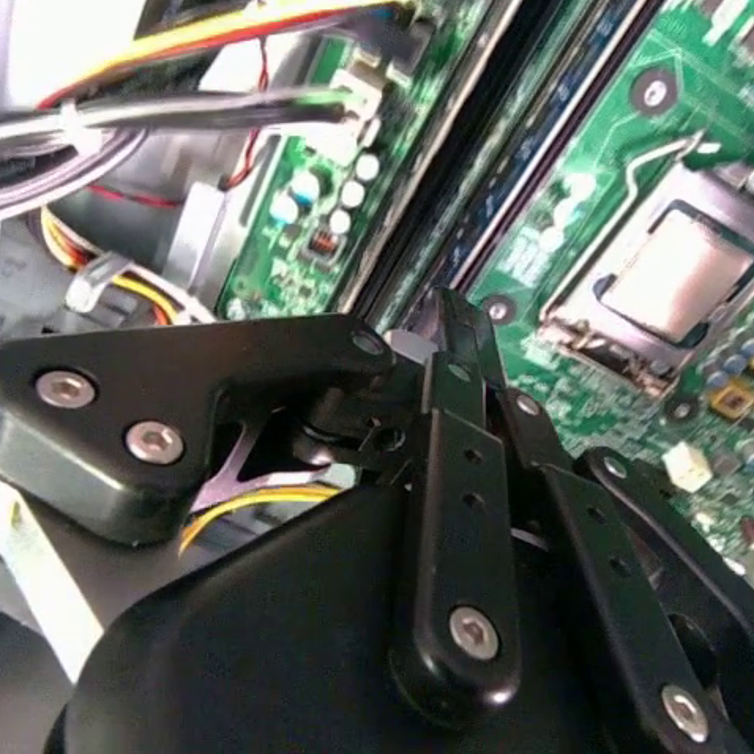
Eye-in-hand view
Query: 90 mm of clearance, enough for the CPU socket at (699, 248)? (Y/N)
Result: Y
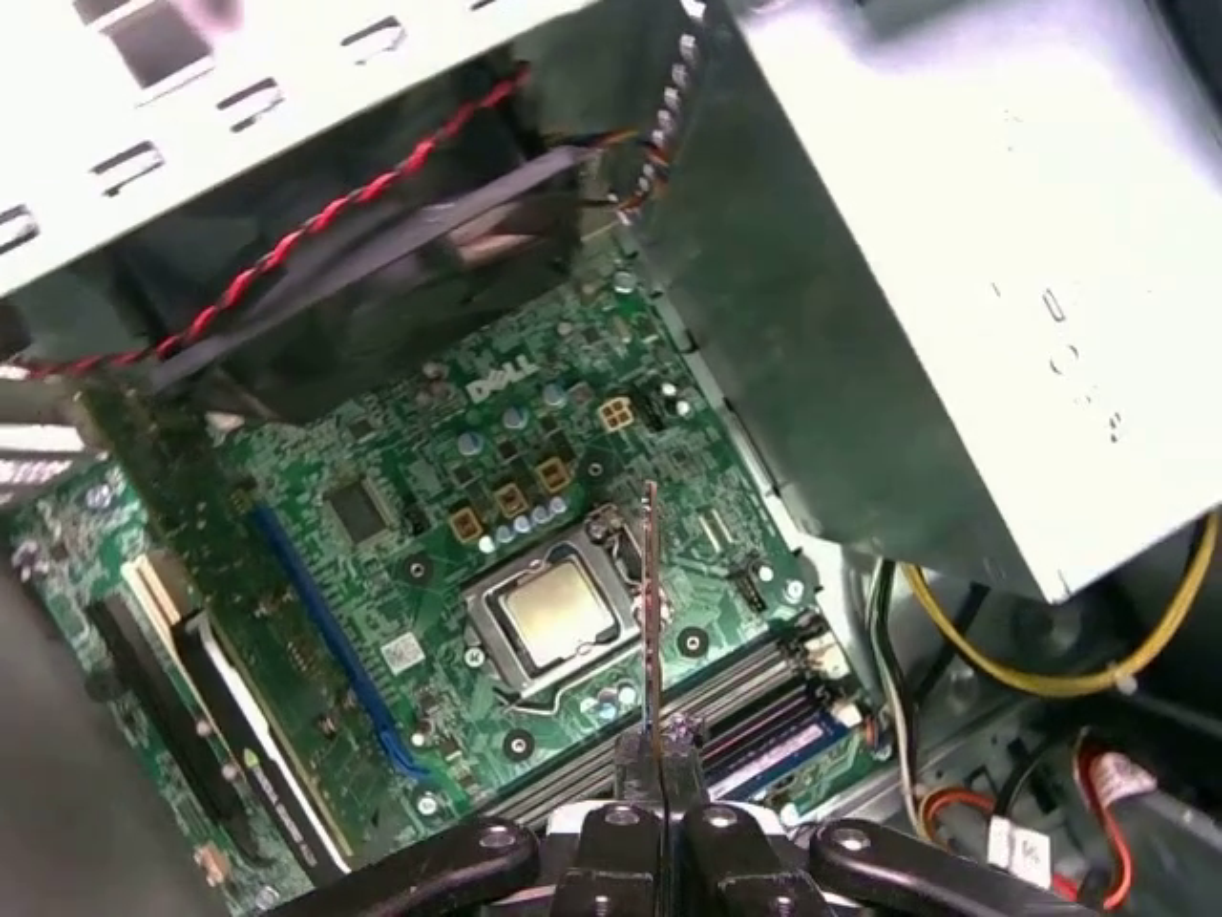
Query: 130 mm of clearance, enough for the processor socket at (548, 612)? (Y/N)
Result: Y
